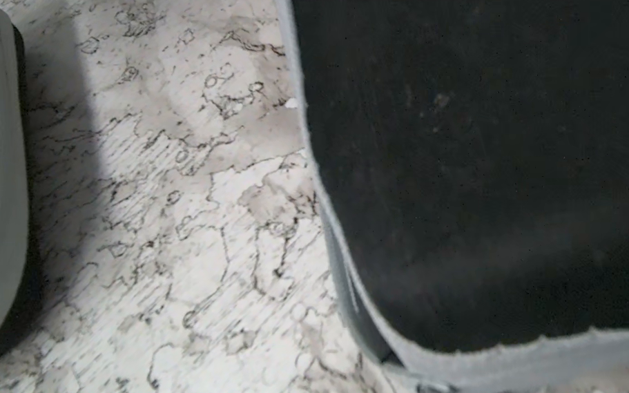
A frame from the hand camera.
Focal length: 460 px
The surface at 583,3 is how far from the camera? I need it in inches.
Roughly 3.3 in
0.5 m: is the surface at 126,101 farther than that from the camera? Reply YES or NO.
NO
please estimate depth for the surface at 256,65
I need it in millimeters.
Roughly 186 mm
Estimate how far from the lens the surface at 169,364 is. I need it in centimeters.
Roughly 14.5 cm
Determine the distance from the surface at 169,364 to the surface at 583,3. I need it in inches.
Roughly 5.4 in
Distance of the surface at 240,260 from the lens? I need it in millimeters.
Roughly 149 mm
